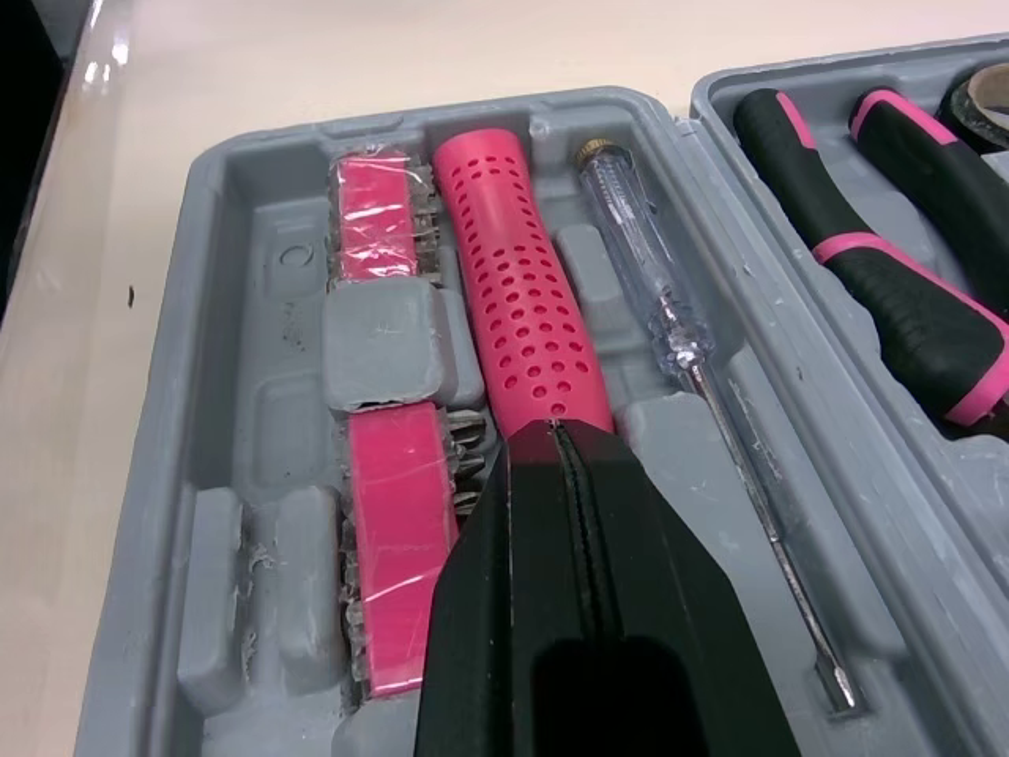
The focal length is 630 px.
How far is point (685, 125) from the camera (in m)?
0.148
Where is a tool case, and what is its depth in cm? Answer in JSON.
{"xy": [254, 175], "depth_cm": 15.4}
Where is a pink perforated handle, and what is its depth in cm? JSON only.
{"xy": [513, 302], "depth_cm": 12.1}
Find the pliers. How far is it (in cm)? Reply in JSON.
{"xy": [899, 268], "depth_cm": 11.8}
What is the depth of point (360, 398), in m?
0.107
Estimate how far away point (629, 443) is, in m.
0.107
